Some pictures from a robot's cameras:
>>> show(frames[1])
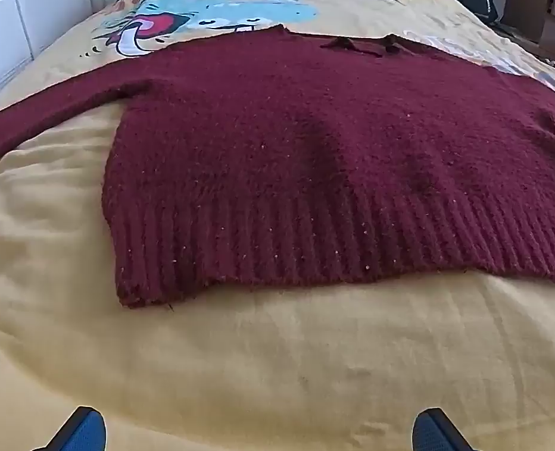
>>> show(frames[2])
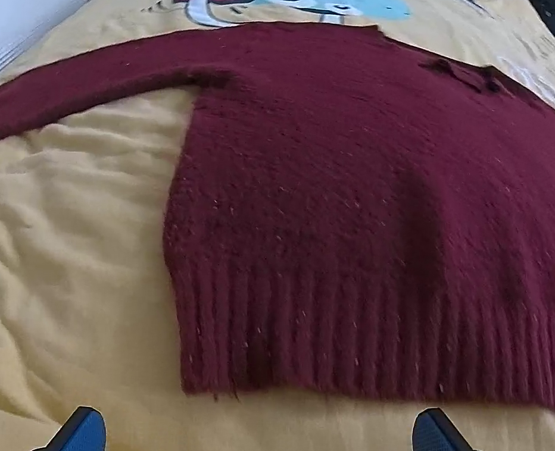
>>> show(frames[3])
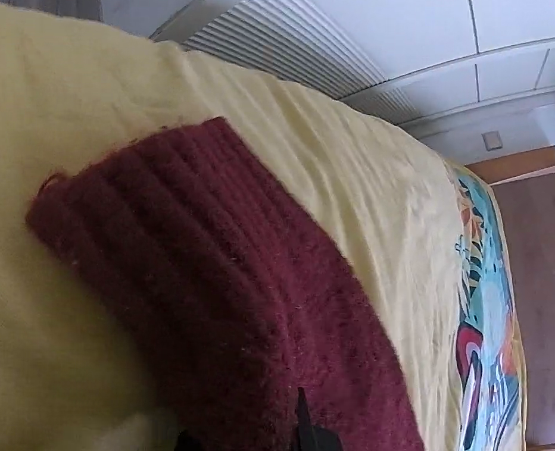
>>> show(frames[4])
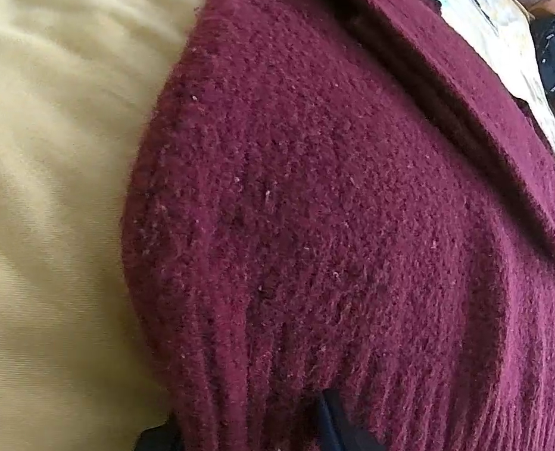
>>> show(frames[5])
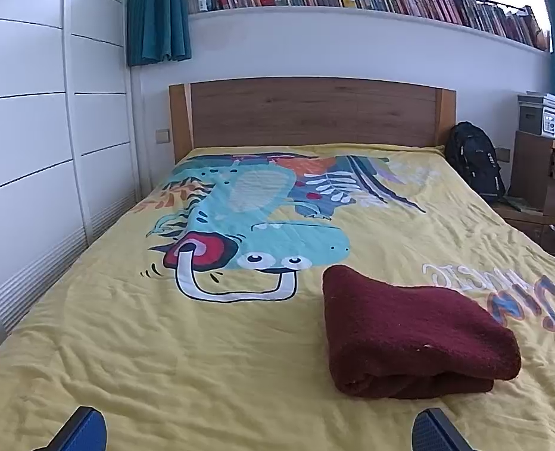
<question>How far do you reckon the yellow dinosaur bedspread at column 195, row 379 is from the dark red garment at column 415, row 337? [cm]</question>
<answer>30.7 cm</answer>
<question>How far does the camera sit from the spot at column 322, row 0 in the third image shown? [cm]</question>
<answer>62.4 cm</answer>
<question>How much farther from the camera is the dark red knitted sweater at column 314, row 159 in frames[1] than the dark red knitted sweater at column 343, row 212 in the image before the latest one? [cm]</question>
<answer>12.4 cm</answer>
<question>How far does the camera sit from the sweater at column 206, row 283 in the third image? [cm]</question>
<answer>10.0 cm</answer>
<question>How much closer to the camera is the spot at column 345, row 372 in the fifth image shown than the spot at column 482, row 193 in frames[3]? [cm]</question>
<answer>78.4 cm</answer>
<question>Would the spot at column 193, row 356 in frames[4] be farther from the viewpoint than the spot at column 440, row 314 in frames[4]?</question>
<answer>no</answer>
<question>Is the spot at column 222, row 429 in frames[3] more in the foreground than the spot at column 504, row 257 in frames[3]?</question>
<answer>yes</answer>
